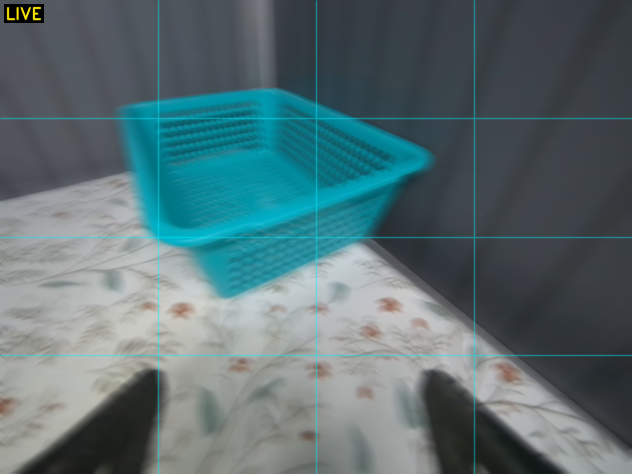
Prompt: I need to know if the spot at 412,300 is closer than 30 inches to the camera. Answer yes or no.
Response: yes

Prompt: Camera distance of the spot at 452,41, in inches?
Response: 9.3

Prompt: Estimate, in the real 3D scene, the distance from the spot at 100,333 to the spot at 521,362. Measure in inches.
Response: 15.1

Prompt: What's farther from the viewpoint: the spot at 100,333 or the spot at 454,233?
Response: spot at 454,233

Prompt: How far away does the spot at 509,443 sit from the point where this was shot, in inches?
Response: 2.6

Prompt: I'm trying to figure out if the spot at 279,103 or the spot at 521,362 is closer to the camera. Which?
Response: spot at 521,362

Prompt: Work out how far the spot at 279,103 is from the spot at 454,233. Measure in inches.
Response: 13.5

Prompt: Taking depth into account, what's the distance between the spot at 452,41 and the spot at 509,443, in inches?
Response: 10.8

